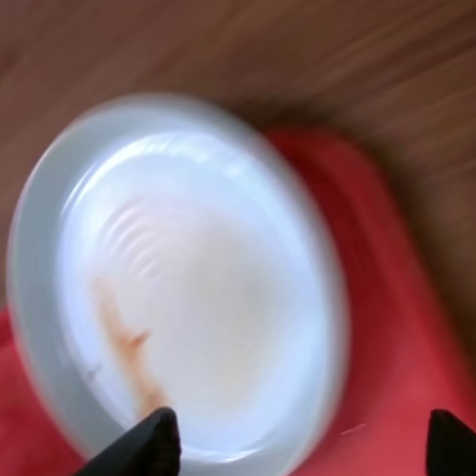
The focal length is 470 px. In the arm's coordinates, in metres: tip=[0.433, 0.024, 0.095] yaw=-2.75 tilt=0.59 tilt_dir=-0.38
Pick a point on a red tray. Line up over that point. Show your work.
Red tray: at (401, 433)
Spot straight below the gripper: (415, 339)
Error right in the image: about -0.005 m
Error up in the image: about -0.039 m
Image right, in the arm's axes = (cos(yaw), sin(yaw)) = (cos(-2.75), sin(-2.75)) = (-0.924, -0.382)
Image up, in the arm's axes = (-sin(yaw), cos(yaw)) = (0.382, -0.924)
Move = error right * image right + error up * image up = -0.005 * (-0.924, -0.382) + (-0.039) * (0.382, -0.924) = (-0.010, 0.038) m
New position = tip + move = (0.433, 0.024) + (-0.010, 0.038) = (0.423, 0.062) m
Distance to move = sqrt((-0.010)^2 + 0.038^2) = 0.039 m
Lined up before moving (within 0.02 m)? 0.039 >= 0.02, so no
